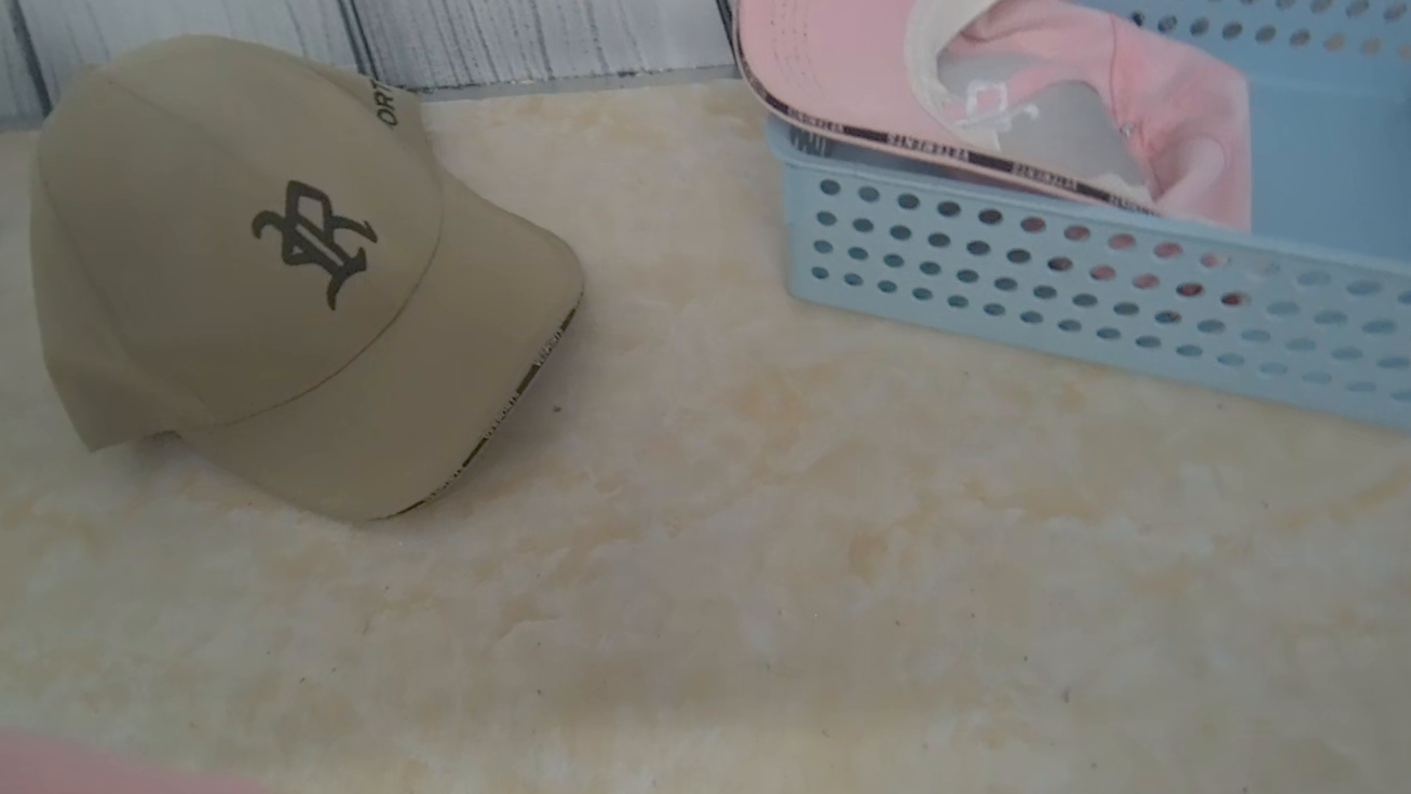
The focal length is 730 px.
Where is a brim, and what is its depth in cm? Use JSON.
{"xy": [370, 442], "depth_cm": 31.1}
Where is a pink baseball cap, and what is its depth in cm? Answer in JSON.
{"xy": [910, 32], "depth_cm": 27.5}
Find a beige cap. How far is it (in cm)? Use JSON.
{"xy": [290, 303], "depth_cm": 29.0}
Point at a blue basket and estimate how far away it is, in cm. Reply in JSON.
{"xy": [1407, 298], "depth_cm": 23.5}
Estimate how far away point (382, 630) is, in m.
0.29
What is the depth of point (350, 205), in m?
0.30
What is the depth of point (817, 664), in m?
0.27
